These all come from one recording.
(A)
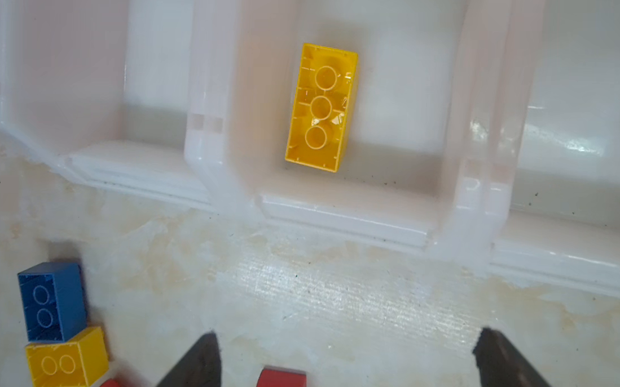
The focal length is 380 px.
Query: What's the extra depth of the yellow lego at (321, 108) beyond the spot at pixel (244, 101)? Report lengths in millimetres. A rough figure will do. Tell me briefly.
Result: My estimate is 34 mm.
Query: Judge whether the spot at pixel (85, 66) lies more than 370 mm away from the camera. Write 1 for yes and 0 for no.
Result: 0
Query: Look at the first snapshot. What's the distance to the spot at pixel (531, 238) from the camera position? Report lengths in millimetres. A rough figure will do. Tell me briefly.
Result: Roughly 180 mm from the viewpoint.
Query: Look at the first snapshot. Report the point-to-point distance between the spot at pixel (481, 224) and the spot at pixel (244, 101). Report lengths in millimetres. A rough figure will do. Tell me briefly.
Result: Straight line: 116 mm.
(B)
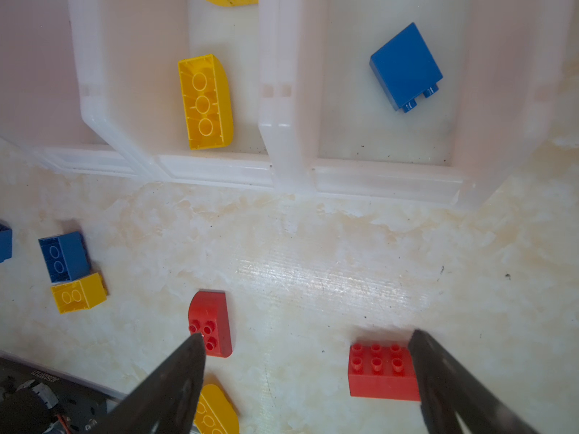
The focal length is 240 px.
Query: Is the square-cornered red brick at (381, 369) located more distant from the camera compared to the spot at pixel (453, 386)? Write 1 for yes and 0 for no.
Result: 1
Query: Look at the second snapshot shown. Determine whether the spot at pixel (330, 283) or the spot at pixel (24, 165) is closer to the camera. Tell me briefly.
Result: The closer one is the spot at pixel (330, 283).
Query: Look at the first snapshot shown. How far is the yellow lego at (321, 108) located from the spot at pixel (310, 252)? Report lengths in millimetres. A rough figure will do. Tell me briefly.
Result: Somewhere around 94 mm.
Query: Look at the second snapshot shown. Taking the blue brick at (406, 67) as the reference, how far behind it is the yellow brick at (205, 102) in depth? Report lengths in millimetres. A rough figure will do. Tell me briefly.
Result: Something like 42 mm.
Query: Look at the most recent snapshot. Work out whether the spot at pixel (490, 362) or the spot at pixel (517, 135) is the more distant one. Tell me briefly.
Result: It would be the spot at pixel (490, 362).
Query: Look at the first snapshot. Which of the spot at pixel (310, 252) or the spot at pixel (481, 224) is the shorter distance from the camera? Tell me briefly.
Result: Pretty sure it's the spot at pixel (481, 224).
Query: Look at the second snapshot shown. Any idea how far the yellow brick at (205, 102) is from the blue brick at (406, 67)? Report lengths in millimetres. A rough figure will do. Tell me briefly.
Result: About 150 mm apart.
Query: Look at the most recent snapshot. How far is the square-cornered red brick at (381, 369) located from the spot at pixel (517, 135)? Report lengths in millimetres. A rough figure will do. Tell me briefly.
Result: Estimated: 178 mm.
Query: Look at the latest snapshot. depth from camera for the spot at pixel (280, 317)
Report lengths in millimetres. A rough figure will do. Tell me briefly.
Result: 242 mm or so.
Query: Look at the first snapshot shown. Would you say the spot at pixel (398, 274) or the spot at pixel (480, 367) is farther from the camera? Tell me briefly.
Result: The farther one is the spot at pixel (398, 274).
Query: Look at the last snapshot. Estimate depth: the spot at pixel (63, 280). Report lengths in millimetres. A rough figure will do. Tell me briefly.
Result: The spot at pixel (63, 280) sits about 288 mm away.
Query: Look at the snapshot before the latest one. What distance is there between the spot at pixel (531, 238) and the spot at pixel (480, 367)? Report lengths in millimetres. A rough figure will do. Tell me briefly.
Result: Estimated: 108 mm.
